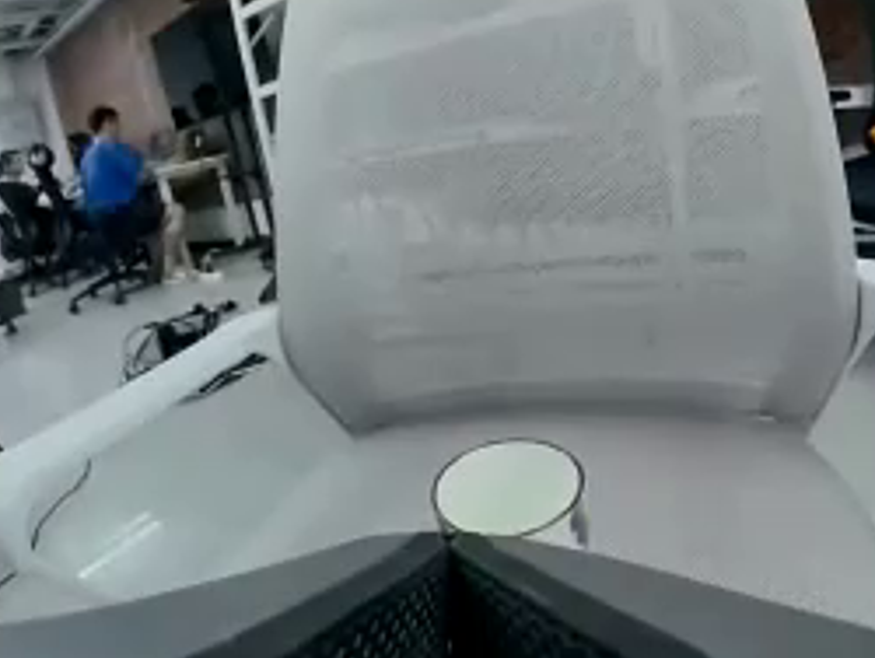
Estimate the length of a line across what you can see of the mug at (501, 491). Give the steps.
True span ≈ 7.3 cm
Edges: (432, 491), (582, 491)
Span in pixels = 582 − 432 = 150 px
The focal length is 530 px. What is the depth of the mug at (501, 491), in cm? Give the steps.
Depth = focal length × true span ÷ span in pixels = 530 × 7.3 ÷ 150 = 25.8 cm
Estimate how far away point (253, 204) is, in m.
3.58
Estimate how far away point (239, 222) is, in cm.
375.0
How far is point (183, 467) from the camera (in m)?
1.18
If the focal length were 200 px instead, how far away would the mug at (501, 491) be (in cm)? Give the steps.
Depth = focal length × true span ÷ span in pixels = 200 × 7.3 ÷ 150 = 9.7 cm
